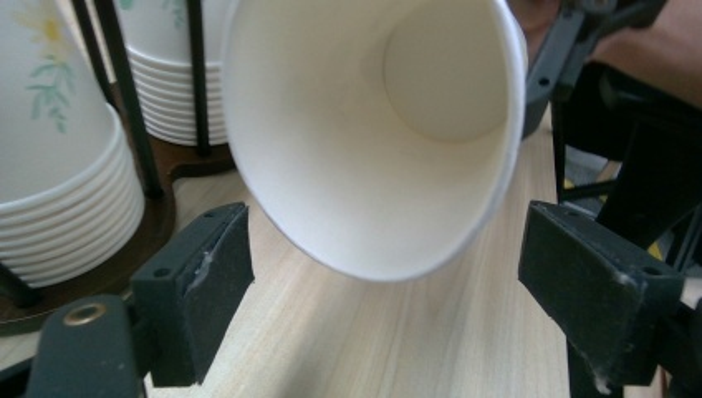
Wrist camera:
the point at (86, 17) distance to camera: 16.9cm
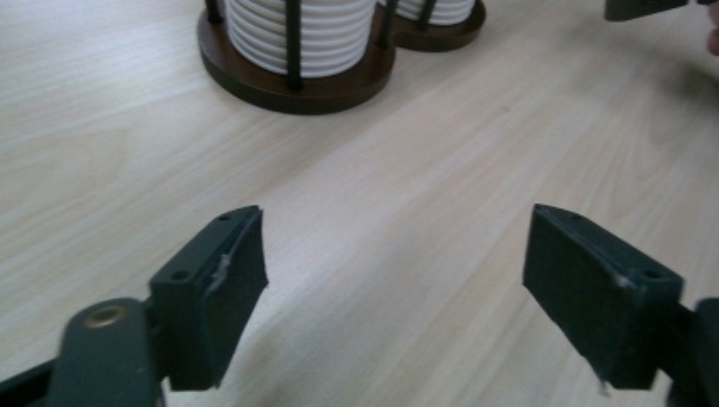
the point at (360, 112) distance to camera: 19.1cm
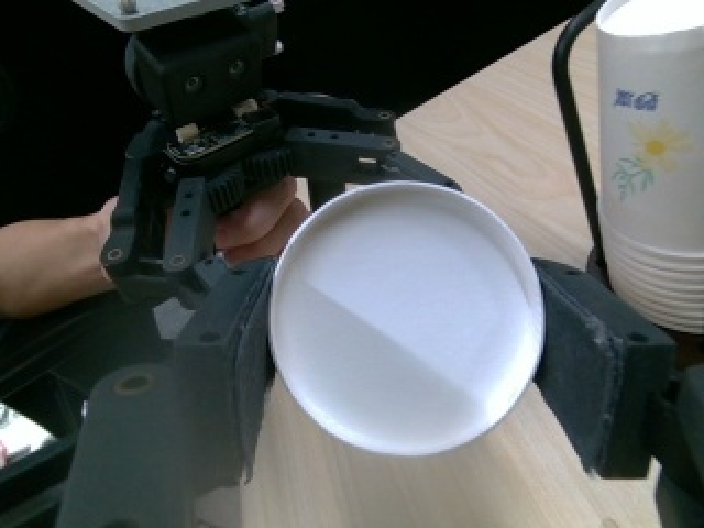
the point at (236, 423) distance to camera: 6.9cm
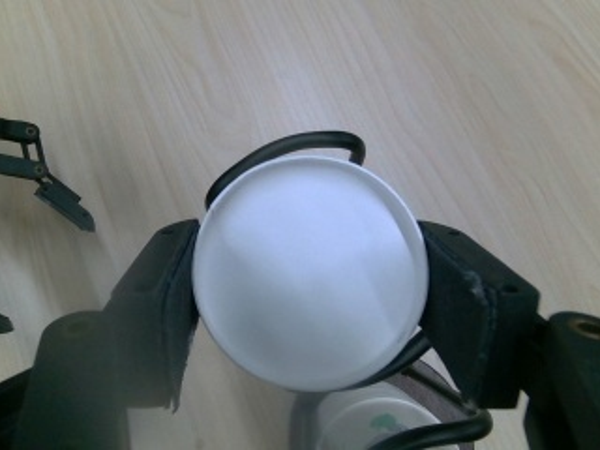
the point at (477, 304) distance to camera: 7.6cm
